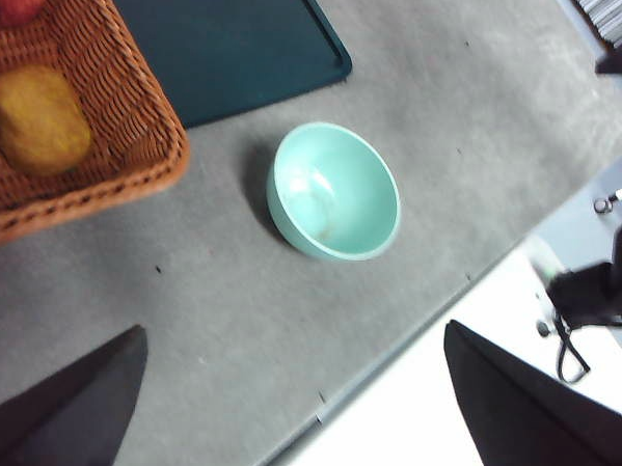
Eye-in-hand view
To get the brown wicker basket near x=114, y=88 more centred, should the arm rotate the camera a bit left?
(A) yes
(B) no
A
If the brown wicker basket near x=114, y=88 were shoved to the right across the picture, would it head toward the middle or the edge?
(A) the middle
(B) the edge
A
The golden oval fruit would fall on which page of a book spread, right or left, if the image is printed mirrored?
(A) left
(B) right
B
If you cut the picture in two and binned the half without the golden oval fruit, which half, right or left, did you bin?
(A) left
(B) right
B
